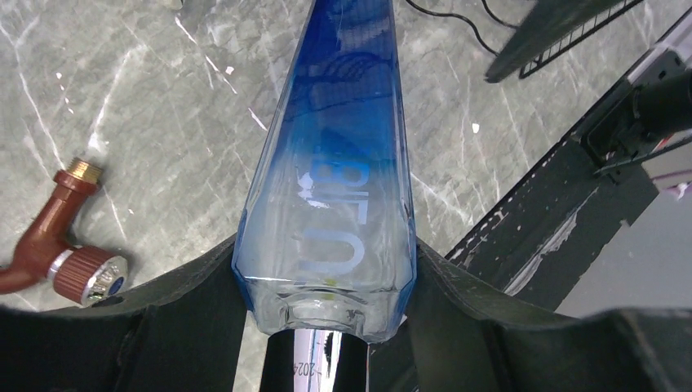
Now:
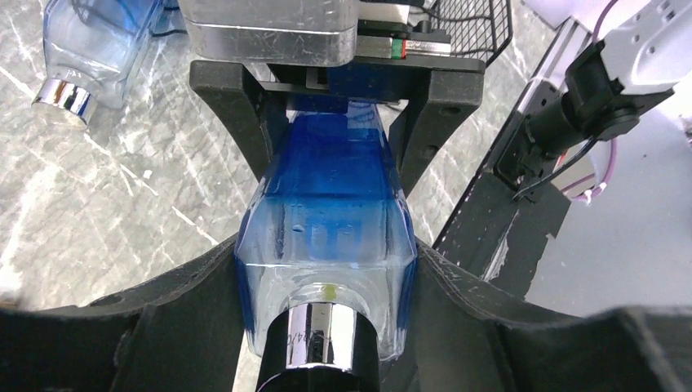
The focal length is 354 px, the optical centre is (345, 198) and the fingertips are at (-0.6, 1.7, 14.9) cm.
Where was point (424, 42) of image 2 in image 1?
out of view
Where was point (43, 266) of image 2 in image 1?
[127, 140]
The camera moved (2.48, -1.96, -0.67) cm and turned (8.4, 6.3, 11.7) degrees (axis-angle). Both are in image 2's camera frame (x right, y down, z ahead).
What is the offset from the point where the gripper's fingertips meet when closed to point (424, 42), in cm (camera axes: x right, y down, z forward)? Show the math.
Match in image 1: out of view, so can't triangulate
Estimated depth ≈ 13.4 cm
Right of the camera = (x - centre x) × depth / focal length = (424 - 345) × 13.4 / 354 = 3.0 cm
Down from the camera = (y - centre y) × depth / focal length = (42 - 198) × 13.4 / 354 = -5.9 cm
Offset = (right, down, depth) - fingertips = (3.0, -5.9, 13.4) - (-0.6, 1.7, 14.9) = (3.6, -7.6, -1.5) cm
Between the fingers? no
